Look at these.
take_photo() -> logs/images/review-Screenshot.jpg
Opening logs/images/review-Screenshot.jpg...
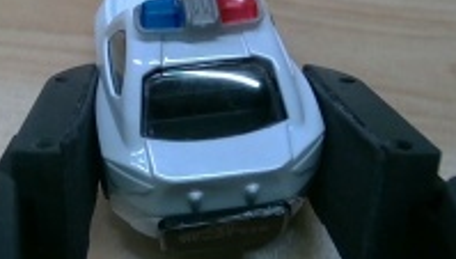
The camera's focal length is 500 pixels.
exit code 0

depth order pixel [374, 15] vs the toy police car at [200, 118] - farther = pixel [374, 15]
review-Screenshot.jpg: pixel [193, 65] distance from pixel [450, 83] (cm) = 8
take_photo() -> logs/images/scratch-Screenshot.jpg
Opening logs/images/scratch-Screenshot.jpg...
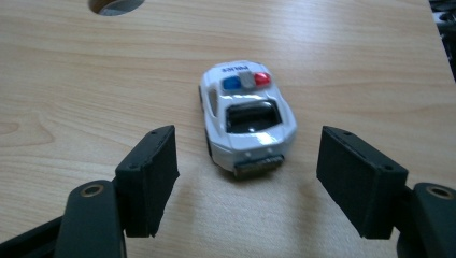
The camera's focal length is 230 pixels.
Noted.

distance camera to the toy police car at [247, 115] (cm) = 10
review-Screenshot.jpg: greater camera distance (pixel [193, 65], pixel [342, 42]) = pixel [342, 42]
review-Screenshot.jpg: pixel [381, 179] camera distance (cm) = 7
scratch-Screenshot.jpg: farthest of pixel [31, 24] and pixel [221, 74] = pixel [31, 24]
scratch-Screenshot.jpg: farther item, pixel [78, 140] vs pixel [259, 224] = pixel [78, 140]
